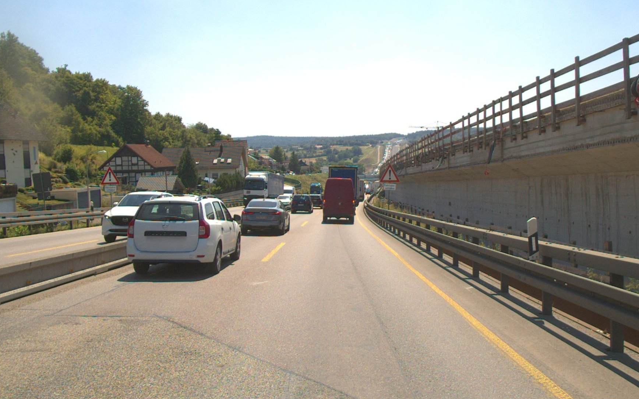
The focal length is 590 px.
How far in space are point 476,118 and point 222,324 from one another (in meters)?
20.1

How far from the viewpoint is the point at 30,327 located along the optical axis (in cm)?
699

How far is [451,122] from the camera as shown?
30.7 m

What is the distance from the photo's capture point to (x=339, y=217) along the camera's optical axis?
3720 cm

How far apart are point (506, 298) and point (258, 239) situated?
13016mm

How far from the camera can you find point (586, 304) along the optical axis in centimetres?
622

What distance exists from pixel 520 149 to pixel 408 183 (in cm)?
4050

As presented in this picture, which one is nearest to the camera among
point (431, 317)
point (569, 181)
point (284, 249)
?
point (431, 317)

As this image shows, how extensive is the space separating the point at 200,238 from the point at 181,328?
4121mm

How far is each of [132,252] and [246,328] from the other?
15.5ft

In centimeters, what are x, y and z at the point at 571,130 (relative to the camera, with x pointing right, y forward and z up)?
(692, 1619, 180)

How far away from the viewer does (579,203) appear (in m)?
18.1

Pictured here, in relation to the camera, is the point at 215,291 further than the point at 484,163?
No

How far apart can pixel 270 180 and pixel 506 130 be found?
51580 millimetres

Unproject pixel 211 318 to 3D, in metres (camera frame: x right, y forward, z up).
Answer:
(-1.36, 7.52, -1.43)

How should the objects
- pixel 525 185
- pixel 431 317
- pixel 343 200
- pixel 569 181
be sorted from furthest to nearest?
pixel 343 200, pixel 525 185, pixel 569 181, pixel 431 317

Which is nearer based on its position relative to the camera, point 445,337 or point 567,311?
point 445,337

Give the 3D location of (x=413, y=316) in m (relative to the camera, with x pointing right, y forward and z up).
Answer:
(1.23, 7.75, -1.46)

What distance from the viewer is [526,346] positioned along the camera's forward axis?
616 cm

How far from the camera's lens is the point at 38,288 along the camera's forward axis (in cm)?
935

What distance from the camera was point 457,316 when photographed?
25.3ft

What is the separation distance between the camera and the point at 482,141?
25.3 meters

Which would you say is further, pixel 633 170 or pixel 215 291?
pixel 633 170
